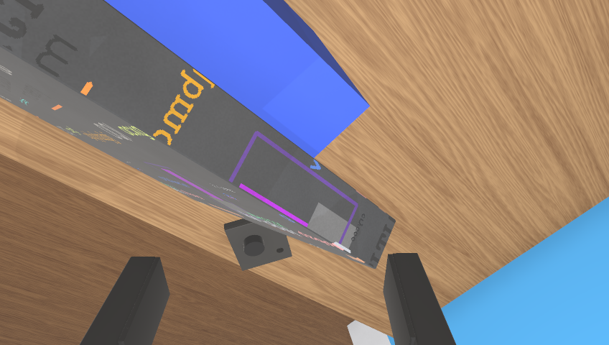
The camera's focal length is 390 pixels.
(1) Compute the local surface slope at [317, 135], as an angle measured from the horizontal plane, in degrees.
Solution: approx. 0°
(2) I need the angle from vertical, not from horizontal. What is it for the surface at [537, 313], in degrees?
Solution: approx. 0°
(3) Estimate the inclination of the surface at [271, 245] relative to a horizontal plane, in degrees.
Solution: approx. 0°
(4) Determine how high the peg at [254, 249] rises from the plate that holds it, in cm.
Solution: approx. 1.0 cm
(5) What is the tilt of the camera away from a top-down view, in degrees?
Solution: approx. 39°
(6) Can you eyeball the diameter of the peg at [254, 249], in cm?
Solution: approx. 2.3 cm
